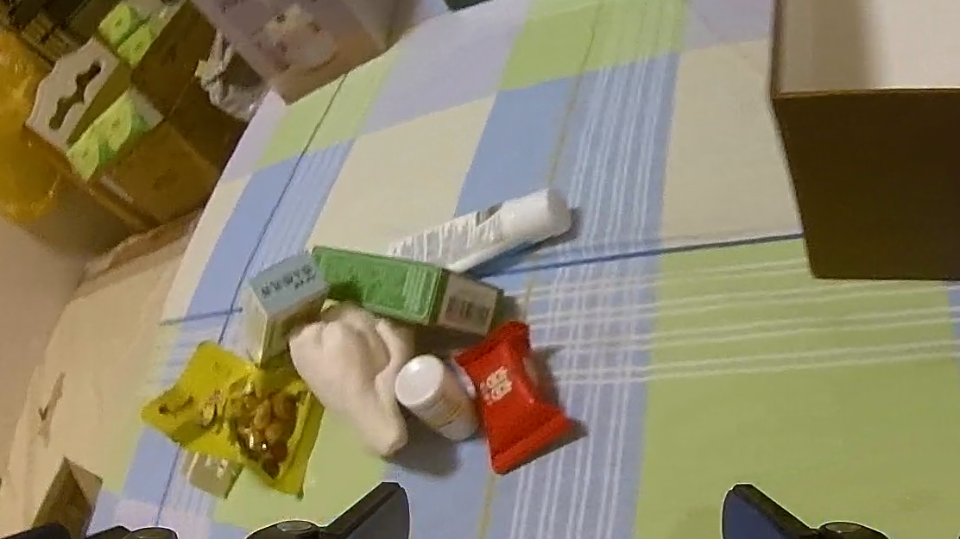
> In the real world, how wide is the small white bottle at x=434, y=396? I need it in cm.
Approximately 2.9 cm.
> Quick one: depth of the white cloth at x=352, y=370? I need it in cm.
Its depth is about 30.8 cm.
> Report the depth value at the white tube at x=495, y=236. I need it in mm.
Approximately 368 mm.
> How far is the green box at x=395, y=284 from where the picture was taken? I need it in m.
0.330 m.
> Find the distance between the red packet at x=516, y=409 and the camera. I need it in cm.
Close to 30.4 cm.
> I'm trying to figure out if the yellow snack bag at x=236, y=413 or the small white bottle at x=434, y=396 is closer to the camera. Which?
The nearer one is the small white bottle.
